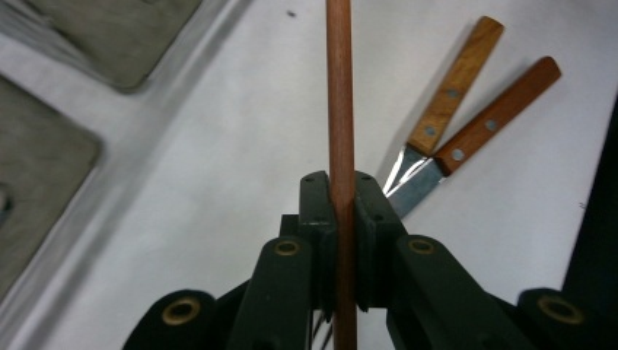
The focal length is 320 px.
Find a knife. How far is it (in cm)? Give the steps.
Pixel: (541, 76)
Edges: (466, 126), (482, 144)
Span in pixels = √((482 − 466)² + (144 − 126)²) = 24 px
Real span ≈ 1.3 cm
Distance from the camera = focal length × real span ÷ span in pixels = 320 × 1.3 ÷ 24 = 17.3 cm
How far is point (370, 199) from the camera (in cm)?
8.8
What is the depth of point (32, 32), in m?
0.135
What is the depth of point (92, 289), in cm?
14.2
